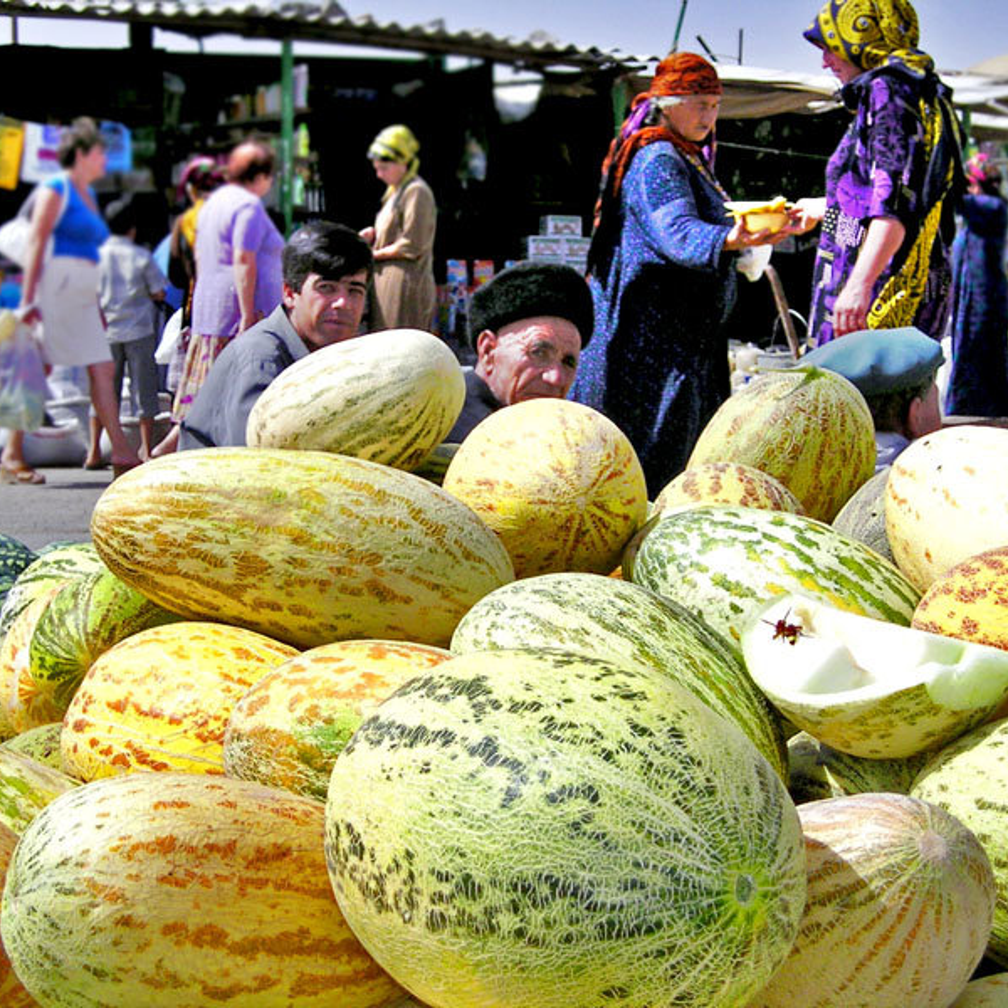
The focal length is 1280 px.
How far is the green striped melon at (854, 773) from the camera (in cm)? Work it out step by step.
Edges: (788, 761), (925, 761)
Physical size ≈ 17.6 cm
Size in pixels = 925 − 788 = 137 px
Depth = focal length × physical size / size in pixels = 1280 × 17.6 / 137 = 164.4 cm
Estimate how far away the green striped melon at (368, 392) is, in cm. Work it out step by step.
Edges: (268, 384), (459, 413)
Physical size ≈ 32.5 cm
Size in pixels = √((459 − 268)² + (413 − 384)²) = 193 px
Depth = focal length × physical size / size in pixels = 1280 × 32.5 / 193 = 215.5 cm
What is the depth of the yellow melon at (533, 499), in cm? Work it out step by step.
Edges: (444, 488), (646, 489)
Physical size ≈ 33.0 cm
Size in pixels = √((646 − 444)² + (489 − 488)²) = 202 px
Depth = focal length × physical size / size in pixels = 1280 × 33.0 / 202 = 209.1 cm
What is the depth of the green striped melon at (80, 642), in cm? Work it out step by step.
Edges: (57, 716), (178, 616)
Physical size ≈ 25.1 cm
Size in pixels = √((178 − 57)² + (716 − 616)²) = 157 px
Depth = focal length × physical size / size in pixels = 1280 × 25.1 / 157 = 204.6 cm
